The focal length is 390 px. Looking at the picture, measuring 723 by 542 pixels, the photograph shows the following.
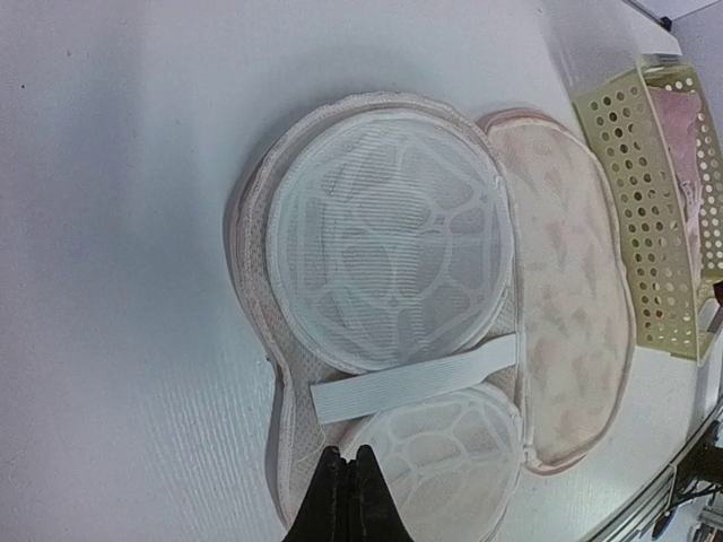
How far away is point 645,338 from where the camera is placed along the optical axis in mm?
312

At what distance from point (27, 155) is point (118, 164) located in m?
0.060

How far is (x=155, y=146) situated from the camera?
18.5 centimetres

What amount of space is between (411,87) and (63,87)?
0.222m

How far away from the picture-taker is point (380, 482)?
0.236ft

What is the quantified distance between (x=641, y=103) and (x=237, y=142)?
0.311 meters

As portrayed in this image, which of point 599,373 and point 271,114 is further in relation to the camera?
point 599,373

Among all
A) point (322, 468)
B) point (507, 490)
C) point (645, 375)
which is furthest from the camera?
point (645, 375)

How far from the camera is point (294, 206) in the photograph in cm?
19.3

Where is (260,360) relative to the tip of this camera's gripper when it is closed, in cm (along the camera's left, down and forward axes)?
(4.9, 0.0, 11.0)

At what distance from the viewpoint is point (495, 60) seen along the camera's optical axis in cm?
26.9

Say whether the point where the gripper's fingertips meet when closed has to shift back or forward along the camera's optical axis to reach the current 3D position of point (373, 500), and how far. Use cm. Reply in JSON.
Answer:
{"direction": "back", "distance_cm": 2.6}

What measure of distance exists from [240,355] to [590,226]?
11.93 inches

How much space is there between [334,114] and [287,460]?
0.633 feet

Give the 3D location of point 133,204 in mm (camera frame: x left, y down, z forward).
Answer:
(116, -32, 181)

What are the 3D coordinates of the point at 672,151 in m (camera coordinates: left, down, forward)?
(-0.358, -0.127, 0.314)

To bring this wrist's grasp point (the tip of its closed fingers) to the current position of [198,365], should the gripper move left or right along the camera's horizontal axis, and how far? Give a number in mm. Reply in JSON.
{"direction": "left", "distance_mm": 81}

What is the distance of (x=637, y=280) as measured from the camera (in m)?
0.306

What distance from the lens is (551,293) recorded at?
0.279 m

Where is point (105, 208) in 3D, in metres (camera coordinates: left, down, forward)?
(0.131, -0.030, 0.175)

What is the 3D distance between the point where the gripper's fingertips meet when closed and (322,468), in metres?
0.017

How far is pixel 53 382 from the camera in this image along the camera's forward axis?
6.35 inches

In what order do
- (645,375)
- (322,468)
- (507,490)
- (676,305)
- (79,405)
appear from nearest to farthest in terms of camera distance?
(322,468)
(79,405)
(507,490)
(676,305)
(645,375)

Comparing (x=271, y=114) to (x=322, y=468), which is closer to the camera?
(x=322, y=468)

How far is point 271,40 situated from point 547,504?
1.452 feet

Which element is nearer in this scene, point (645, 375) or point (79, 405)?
point (79, 405)

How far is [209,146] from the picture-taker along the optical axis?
196 millimetres
